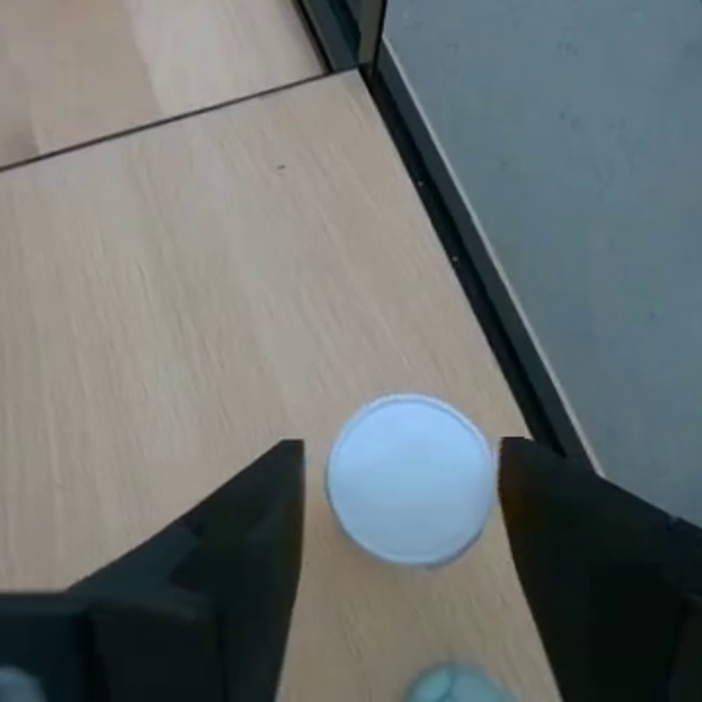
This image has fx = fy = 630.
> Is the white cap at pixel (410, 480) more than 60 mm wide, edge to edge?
no
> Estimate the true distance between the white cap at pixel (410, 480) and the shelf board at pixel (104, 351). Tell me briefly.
Approximately 101 mm.
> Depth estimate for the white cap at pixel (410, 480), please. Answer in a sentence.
Its depth is about 94 mm.
